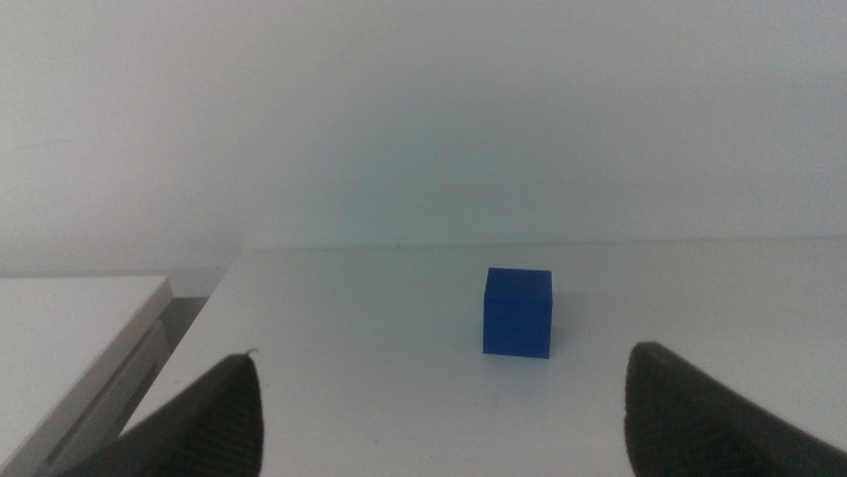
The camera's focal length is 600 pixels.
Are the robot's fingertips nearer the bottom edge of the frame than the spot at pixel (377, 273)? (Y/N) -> Y.
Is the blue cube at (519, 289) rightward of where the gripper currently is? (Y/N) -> Y
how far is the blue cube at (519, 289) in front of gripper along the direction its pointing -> The blue cube at (519, 289) is 0.309 m ahead.
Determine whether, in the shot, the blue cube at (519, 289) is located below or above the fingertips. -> In the shot, the blue cube at (519, 289) is above the fingertips.
